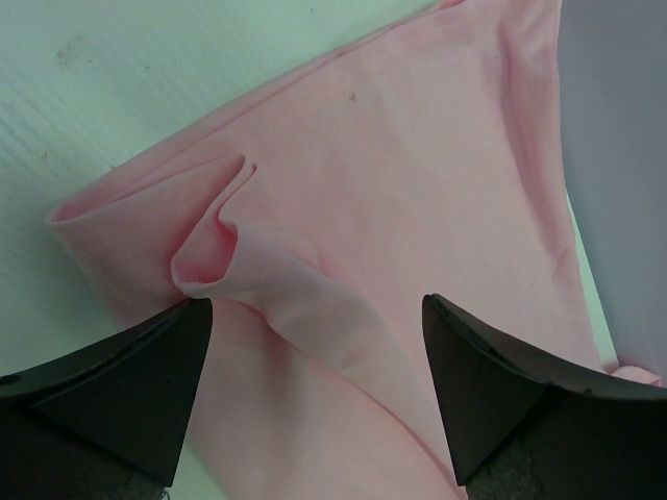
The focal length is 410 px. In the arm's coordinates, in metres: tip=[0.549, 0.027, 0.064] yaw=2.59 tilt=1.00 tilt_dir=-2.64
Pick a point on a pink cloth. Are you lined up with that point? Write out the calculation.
Pink cloth: pixel (388, 176)
Where the gripper would land if it went straight down: (278, 291)
Gap right in the image: about 0.071 m
Gap up in the image: about 0.054 m
Image right, in the arm's axes = (cos(yaw), sin(yaw)) = (cos(2.59), sin(2.59)) = (-0.852, 0.524)
Image up, in the arm's axes = (-sin(yaw), cos(yaw)) = (-0.524, -0.852)
Move = gap right * image right + gap up * image up = 0.071 * (-0.852, 0.524) + 0.054 * (-0.524, -0.852) = (-0.089, -0.009) m
Goal = tip + move = (0.549, 0.027) + (-0.089, -0.009) = (0.460, 0.018) m
Length of the move = sqrt((-0.089)^2 + (-0.009)^2) = 0.089 m
Lined up (within 0.02 m)? 0.089 >= 0.02, so no
